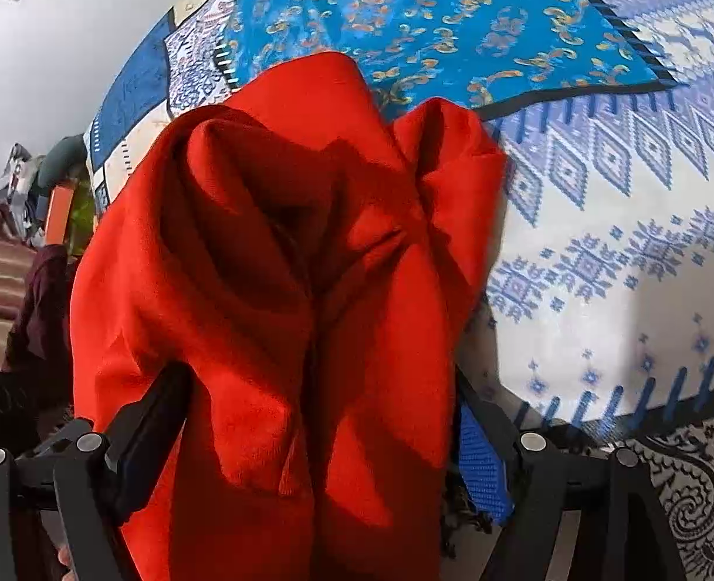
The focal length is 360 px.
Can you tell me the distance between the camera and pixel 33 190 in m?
1.055

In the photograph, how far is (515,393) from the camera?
107 mm

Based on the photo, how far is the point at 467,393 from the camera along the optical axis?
9.7 cm

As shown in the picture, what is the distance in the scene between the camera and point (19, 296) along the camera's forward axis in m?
1.186

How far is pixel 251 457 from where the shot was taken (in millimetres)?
84

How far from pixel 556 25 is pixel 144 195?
0.547 feet

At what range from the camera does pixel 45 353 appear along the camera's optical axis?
0.252 meters

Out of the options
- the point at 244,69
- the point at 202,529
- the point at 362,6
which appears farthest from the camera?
the point at 244,69

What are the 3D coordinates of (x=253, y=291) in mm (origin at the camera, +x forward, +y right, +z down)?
(98, -29, 0)

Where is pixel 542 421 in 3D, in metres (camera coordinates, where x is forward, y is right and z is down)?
(0.100, 0.060, 0.042)

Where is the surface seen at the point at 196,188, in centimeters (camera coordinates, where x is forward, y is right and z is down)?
(8.4, -4.1, -2.6)

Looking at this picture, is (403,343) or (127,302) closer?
(127,302)

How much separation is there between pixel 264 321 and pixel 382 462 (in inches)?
1.98

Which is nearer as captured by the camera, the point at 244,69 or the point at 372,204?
the point at 372,204

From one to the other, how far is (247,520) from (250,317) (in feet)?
0.189

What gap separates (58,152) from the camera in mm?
1059

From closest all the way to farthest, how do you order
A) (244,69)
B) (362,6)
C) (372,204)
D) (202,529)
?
1. (202,529)
2. (372,204)
3. (362,6)
4. (244,69)

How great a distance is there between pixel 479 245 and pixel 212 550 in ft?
0.403

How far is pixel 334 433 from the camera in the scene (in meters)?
0.095

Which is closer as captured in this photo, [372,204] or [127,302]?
[127,302]

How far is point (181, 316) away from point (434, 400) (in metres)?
0.069

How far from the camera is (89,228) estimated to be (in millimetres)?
1260
